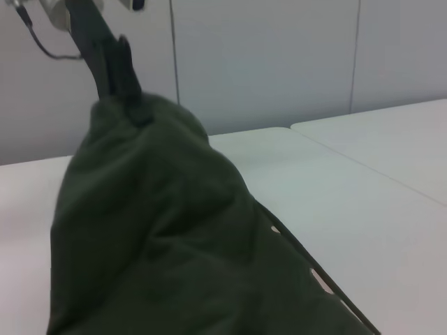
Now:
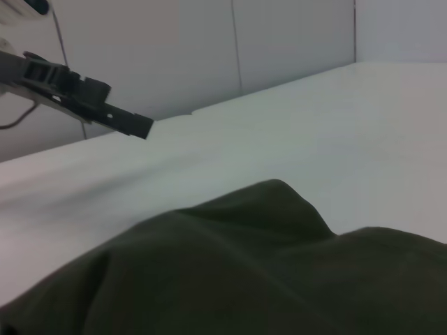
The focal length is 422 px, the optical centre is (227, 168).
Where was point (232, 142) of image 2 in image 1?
[328, 178]
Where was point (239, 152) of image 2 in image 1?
[334, 194]
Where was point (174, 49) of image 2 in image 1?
[286, 56]
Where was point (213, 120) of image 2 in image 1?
[312, 141]
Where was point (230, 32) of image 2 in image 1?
[351, 44]
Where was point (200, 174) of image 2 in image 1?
[286, 215]
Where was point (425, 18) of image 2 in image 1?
out of view
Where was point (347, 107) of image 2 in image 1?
out of view
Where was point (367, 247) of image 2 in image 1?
out of view
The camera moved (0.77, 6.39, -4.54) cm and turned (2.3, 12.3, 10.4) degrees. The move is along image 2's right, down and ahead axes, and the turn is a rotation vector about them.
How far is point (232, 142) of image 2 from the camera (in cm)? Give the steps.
In image 1: (328, 178)
Lens distortion: small
With the camera's turn undone = (328, 178) rotated by (-2.3, -12.3, -10.4) degrees = (238, 185)
Parallax in y = 185 - 142 = 43 px
Pixels from centre = 185 - 168 = 17 px
Depth = (focal length * move down - pixels from centre * move ahead) / parallax = (422 * 6.39 - 17 * (-4.54)) / 43 = (2696.58 - (-77.18)) / 43 = 2773.76 / 43 = 64.5 cm
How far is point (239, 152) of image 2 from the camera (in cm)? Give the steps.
In image 1: (334, 194)
Lens distortion: small
With the camera's turn undone = (334, 194) rotated by (-2.3, -12.3, -10.4) degrees = (246, 199)
Parallax in y = 199 - 152 = 47 px
Pixels from centre = 199 - 168 = 31 px
Depth = (focal length * move down - pixels from centre * move ahead) / parallax = (422 * 6.39 - 31 * (-4.54)) / 47 = (2696.58 - (-140.74)) / 47 = 2837.32 / 47 = 60.4 cm
